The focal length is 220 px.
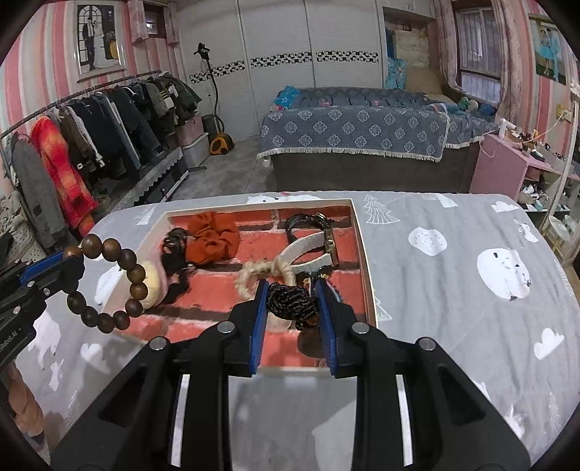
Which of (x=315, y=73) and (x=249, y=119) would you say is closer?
(x=315, y=73)

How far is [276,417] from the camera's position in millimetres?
146

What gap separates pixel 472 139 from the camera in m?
1.156

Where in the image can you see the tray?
[366, 253]

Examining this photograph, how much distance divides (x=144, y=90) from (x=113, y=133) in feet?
2.172

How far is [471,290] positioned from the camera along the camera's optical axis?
19.9 cm

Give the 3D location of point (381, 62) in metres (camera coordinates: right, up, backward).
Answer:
(1.329, 2.427, -2.350)

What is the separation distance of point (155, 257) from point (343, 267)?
0.300 m

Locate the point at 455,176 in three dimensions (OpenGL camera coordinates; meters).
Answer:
(1.320, 0.431, -1.380)

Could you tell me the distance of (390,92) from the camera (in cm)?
244.0

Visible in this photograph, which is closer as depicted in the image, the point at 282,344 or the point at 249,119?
the point at 282,344

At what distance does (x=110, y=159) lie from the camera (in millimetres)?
1133

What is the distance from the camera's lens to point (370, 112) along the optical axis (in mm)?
1193

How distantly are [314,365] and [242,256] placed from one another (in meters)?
0.178

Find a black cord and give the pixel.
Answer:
[290,302]

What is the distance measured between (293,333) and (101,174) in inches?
76.40

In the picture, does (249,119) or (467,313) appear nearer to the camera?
(467,313)

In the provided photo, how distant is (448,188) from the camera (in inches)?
57.51

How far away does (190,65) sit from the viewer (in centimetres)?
249.8
